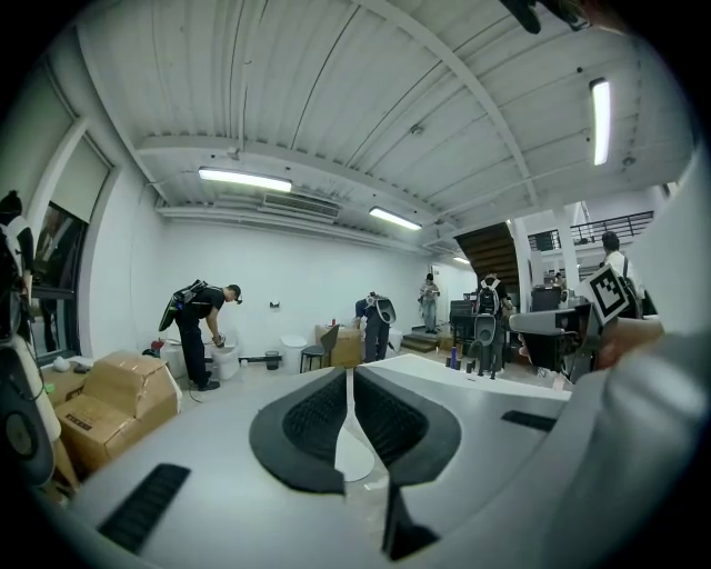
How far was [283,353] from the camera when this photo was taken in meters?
2.509

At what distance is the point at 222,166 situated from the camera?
5.218ft

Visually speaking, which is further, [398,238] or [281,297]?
[398,238]

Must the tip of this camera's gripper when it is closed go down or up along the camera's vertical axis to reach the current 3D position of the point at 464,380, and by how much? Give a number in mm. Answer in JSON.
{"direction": "down", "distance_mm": 647}

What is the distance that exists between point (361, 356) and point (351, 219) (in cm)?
272.9

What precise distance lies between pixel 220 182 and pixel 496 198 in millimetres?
4589

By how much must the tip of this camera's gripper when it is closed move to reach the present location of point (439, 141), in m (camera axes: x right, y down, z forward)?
(0.974, -1.688, 1.322)

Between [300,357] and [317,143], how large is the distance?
2.797 metres

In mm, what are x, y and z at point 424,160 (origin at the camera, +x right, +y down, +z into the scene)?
(923, -1602, 1763)

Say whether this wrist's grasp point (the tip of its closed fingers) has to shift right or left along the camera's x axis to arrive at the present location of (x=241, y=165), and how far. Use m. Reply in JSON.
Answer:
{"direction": "left", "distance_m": 1.395}

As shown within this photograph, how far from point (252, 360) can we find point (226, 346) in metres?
0.669

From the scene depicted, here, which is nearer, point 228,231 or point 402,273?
point 228,231

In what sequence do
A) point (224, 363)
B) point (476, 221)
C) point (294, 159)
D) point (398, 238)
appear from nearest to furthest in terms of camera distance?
point (294, 159), point (224, 363), point (476, 221), point (398, 238)

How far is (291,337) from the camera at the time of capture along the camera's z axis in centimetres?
275.7

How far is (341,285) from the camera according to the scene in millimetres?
3601

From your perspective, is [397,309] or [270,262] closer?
[270,262]

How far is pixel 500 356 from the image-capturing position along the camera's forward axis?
6.225ft

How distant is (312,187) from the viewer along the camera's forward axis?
2.385 m

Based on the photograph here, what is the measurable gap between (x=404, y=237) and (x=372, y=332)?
283.3 centimetres

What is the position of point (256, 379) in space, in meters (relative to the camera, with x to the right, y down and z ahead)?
(-1.365, 1.332, 1.994)

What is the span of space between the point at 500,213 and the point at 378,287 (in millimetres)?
3164

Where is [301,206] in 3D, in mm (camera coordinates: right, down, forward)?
(-838, -1297, 2532)

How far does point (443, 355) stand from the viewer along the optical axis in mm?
3112

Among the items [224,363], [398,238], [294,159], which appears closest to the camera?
[294,159]

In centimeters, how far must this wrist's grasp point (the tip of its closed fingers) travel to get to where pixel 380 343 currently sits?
277.2

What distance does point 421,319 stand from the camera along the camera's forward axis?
478.4 cm

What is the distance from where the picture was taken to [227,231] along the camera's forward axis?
2.557 metres
